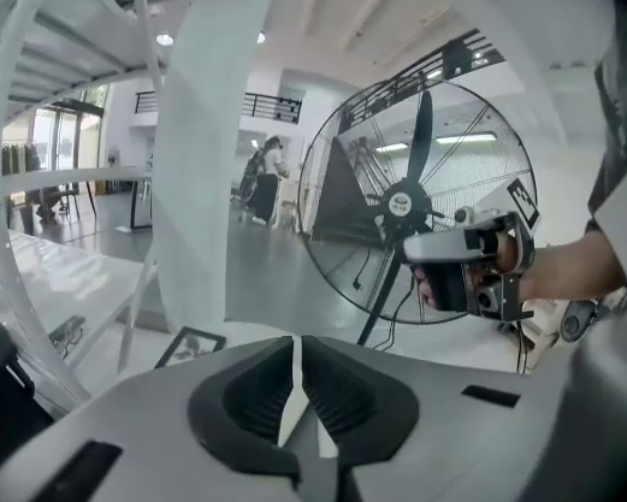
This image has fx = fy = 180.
(1) Now find how far the surface at [337, 125] is from the surface at [456, 293]. In centimetres, please.
Solution: 61.4 centimetres
(2) Which has more distance from the camera: the surface at [337, 125] or the surface at [212, 108]?
Solution: The surface at [337, 125]
(3) i need the depth for the surface at [456, 293]
In centimetres, please.
Solution: 18.9 centimetres
(4) Guess how far the surface at [183, 99] is from the lens. In centimetres, please.
Solution: 34.4 centimetres
(5) Give me the depth of the surface at [391, 251]. In centimetres, please.
Solution: 59.7 centimetres
(6) camera distance: the surface at [182, 161] less than the surface at [360, 338]? Yes or no?
Solution: Yes
(7) Now find how far the surface at [212, 108] is from the surface at [391, 251]. In centimetres, please.
Solution: 71.2 centimetres
(8) From the surface at [360, 338], how far is the surface at [182, 161] (centimetres)?
Solution: 95.5 centimetres
